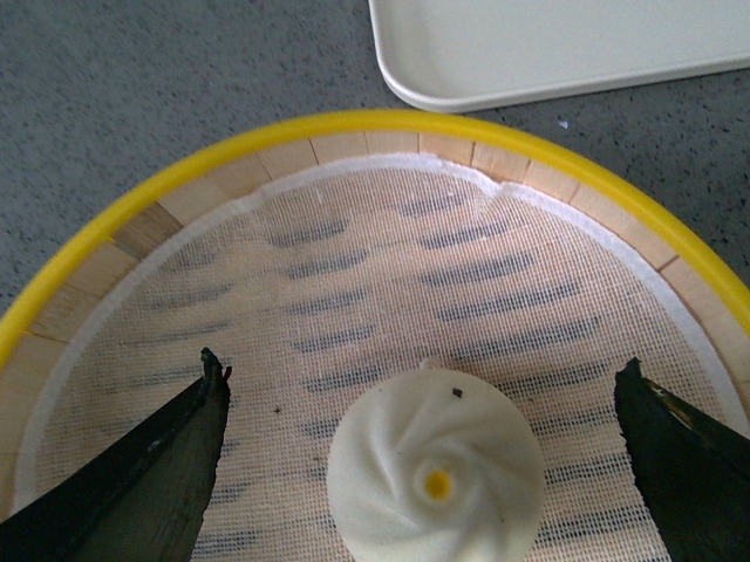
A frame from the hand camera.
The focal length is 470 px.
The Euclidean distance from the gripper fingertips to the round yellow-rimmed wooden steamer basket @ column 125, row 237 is 4.0 inches.
